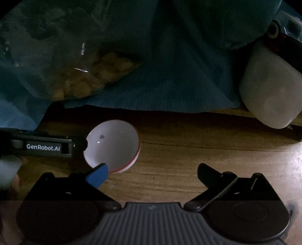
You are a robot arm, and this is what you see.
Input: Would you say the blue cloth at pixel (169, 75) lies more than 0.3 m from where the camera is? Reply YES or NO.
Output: NO
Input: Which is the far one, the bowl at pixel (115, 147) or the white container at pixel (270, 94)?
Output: bowl
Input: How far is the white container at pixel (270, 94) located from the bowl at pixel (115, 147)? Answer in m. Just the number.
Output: 0.227
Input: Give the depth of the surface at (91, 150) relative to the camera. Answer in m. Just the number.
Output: 0.196
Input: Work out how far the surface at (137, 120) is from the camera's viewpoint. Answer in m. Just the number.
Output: 0.253
